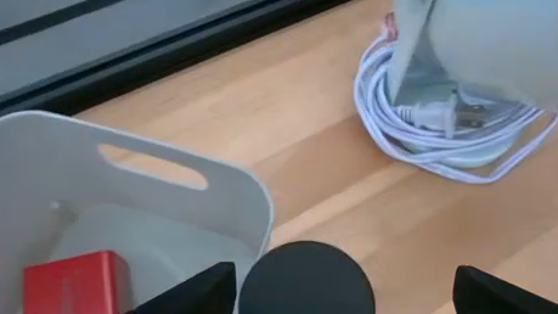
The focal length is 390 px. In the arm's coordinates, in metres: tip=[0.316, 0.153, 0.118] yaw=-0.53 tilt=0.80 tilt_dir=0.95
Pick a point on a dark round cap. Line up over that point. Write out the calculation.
Dark round cap: at (308, 308)
Going straight down, the gripper lands at: (329, 302)
Error right in the picture: about -0.007 m
Error up in the picture: about -0.002 m
Picture right, in the arm's axes = (cos(yaw), sin(yaw)) = (cos(-0.53), sin(-0.53)) = (0.863, -0.506)
Picture up, in the arm's axes = (-sin(yaw), cos(yaw)) = (0.506, 0.863)
Move = error right * picture right + error up * picture up = -0.007 * (0.863, -0.506) + (-0.002) * (0.506, 0.863) = (-0.007, 0.002) m
New position = tip + move = (0.316, 0.153) + (-0.007, 0.002) = (0.309, 0.155) m
Distance to move = sqrt((-0.007)^2 + 0.002^2) = 0.007 m
Lined up already (within 0.02 m)? 0.007 < 0.02, so yes
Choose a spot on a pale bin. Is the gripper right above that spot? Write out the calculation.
Pale bin: at (133, 220)
Going straight down, the gripper lands at: (329, 302)
Error right in the picture: about -0.106 m
Error up in the picture: about 0.071 m
Picture right, in the arm's axes = (cos(yaw), sin(yaw)) = (cos(-0.53), sin(-0.53)) = (0.863, -0.506)
Picture up, in the arm's axes = (-sin(yaw), cos(yaw)) = (0.506, 0.863)
Move = error right * picture right + error up * picture up = -0.106 * (0.863, -0.506) + 0.071 * (0.506, 0.863) = (-0.056, 0.115) m
New position = tip + move = (0.316, 0.153) + (-0.056, 0.115) = (0.260, 0.268) m
Distance to move = sqrt((-0.056)^2 + 0.115^2) = 0.128 m
Lined up (within 0.02 m)? 0.128 >= 0.02, so no
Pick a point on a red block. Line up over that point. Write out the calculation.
Red block: at (77, 298)
Going straight down, the gripper lands at: (329, 302)
Error right in the picture: about -0.118 m
Error up in the picture: about 0.017 m
Picture right, in the arm's axes = (cos(yaw), sin(yaw)) = (cos(-0.53), sin(-0.53)) = (0.863, -0.506)
Picture up, in the arm's axes = (-sin(yaw), cos(yaw)) = (0.506, 0.863)
Move = error right * picture right + error up * picture up = -0.118 * (0.863, -0.506) + 0.017 * (0.506, 0.863) = (-0.093, 0.074) m
New position = tip + move = (0.316, 0.153) + (-0.093, 0.074) = (0.223, 0.227) m
Distance to move = sqrt((-0.093)^2 + 0.074^2) = 0.119 m
Lined up already (within 0.02 m)? 0.119 >= 0.02, so no
